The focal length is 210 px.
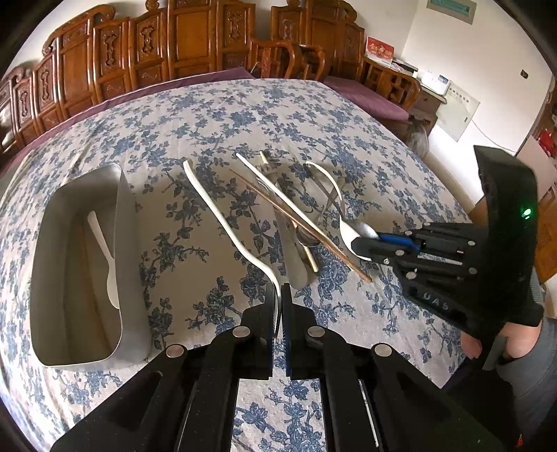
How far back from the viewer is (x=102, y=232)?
0.612ft

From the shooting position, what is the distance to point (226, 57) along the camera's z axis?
0.847 m

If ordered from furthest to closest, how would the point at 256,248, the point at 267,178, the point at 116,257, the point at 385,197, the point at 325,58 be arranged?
the point at 325,58 → the point at 385,197 → the point at 267,178 → the point at 256,248 → the point at 116,257

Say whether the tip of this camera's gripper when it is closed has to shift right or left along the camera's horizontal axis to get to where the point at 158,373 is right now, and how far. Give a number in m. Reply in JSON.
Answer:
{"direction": "left", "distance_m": 0.040}

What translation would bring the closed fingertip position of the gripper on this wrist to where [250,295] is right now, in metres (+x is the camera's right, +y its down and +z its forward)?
(-0.024, 0.017, 0.054)

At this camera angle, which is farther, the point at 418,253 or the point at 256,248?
the point at 256,248

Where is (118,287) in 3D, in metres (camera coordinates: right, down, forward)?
(-0.111, 0.035, 0.115)

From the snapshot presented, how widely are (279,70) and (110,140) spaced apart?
699mm

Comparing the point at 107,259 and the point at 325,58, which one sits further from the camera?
the point at 325,58

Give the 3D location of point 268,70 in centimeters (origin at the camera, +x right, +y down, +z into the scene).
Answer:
(-4.6, -75.3, 75.4)

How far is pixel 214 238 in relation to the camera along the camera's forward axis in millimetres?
211

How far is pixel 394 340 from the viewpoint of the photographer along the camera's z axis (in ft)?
0.567

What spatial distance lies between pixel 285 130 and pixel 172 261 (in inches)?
11.39

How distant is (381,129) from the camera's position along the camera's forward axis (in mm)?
435

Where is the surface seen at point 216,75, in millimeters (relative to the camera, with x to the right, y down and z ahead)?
(-311, -806, 818)

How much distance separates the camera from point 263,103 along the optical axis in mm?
411

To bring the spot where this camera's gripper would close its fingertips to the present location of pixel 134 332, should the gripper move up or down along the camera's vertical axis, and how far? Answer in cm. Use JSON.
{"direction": "down", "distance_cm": 3.5}

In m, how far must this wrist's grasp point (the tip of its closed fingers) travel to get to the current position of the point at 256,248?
0.087

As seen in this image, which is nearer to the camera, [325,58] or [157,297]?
[157,297]

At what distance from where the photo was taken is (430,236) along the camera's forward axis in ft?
0.510

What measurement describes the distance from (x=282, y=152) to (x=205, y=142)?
12.3cm

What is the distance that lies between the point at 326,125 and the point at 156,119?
0.351 metres

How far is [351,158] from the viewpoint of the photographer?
32.8 centimetres

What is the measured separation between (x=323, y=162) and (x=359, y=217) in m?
0.109

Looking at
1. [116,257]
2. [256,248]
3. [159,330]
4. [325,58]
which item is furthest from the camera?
[325,58]

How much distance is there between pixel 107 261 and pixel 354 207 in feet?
0.990

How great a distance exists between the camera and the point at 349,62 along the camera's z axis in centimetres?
105.8
